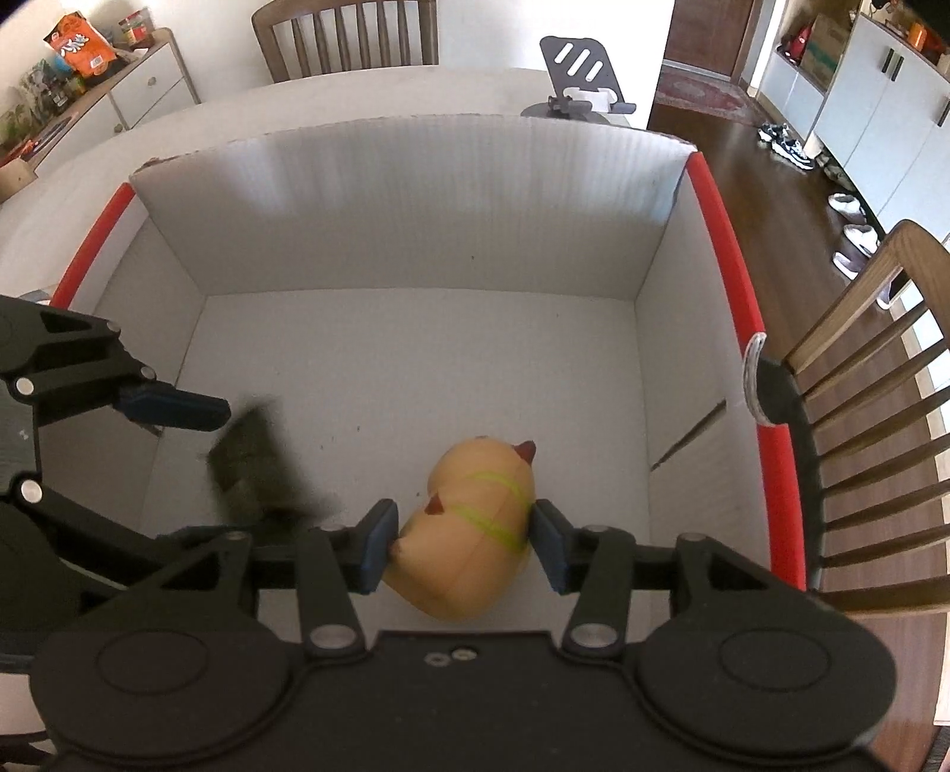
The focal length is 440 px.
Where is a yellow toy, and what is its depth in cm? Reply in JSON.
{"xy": [460, 550], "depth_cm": 12.2}
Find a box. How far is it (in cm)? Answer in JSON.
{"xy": [427, 282], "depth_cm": 24.0}
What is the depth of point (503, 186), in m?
0.176
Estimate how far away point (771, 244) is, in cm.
126.4
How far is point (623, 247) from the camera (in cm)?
19.8
